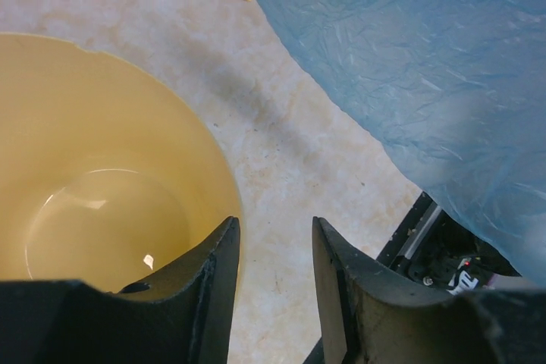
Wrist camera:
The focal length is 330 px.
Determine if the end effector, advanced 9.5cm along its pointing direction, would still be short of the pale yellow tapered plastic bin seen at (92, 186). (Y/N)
Y.
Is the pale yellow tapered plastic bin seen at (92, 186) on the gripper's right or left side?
left
